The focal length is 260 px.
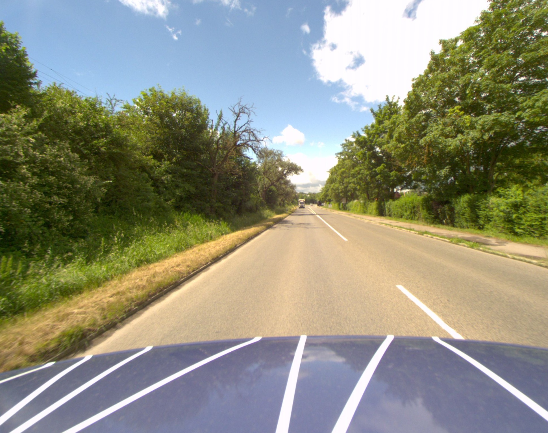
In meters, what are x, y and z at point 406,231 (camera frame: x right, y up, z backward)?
(7.98, -0.91, -14.53)

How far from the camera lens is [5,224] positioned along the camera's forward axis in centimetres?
677

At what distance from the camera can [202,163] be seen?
1874 cm

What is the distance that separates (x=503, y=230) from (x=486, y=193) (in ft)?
16.5

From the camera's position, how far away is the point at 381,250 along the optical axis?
29.0ft

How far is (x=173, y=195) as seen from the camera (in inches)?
634

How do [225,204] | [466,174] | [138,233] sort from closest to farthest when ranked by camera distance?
1. [138,233]
2. [466,174]
3. [225,204]

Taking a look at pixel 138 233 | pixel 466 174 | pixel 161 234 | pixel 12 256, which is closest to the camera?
pixel 12 256

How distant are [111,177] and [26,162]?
3775 mm

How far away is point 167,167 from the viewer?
53.5ft

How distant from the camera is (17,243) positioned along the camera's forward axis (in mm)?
7003

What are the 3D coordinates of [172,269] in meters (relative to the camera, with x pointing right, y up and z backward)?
(-2.44, -1.29, -6.76)

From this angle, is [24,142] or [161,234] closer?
[24,142]

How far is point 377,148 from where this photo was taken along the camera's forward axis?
31.3m

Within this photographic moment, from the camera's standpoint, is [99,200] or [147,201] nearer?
[99,200]

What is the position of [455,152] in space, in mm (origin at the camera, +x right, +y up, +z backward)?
(10140, 3563, -13041)

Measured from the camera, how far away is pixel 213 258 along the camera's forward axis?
799cm

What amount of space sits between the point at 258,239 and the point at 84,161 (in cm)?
767

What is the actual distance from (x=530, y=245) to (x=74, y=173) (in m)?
15.8

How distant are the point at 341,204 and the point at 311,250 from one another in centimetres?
6090

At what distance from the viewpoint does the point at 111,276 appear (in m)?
6.56

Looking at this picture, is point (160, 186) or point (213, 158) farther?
point (213, 158)

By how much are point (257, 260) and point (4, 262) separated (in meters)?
5.44
